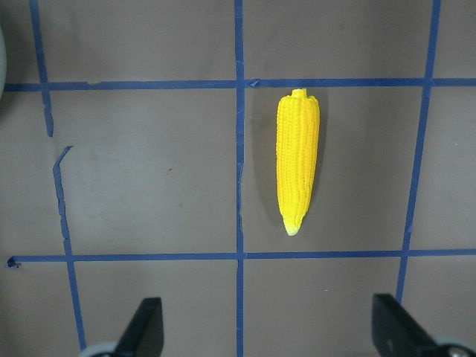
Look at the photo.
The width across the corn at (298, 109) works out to 0.047 m.
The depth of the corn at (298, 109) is 0.395 m.
